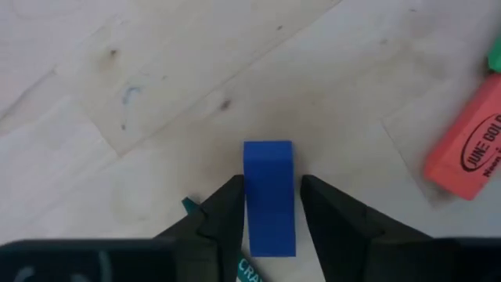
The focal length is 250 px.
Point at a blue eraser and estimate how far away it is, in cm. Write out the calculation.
Pixel: (268, 159)
Endpoints: (268, 141), (270, 256)
Size in the image = √((270 - 268)² + (256 - 141)²) = 115 px
Physical size ≈ 4.3 cm
Depth = focal length · physical size / size in the image = 250 · 4.3 / 115 = 9.3 cm
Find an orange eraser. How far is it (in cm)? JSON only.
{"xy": [463, 159], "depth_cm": 8.8}
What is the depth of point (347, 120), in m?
0.090
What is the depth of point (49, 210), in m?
0.109
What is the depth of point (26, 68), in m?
0.096
